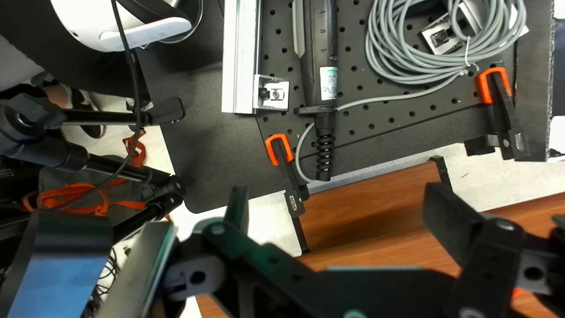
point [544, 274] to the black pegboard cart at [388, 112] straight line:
334 mm
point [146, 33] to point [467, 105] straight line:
389 mm
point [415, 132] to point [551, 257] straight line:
337 mm
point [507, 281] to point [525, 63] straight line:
429 mm
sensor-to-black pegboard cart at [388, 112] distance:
422 mm
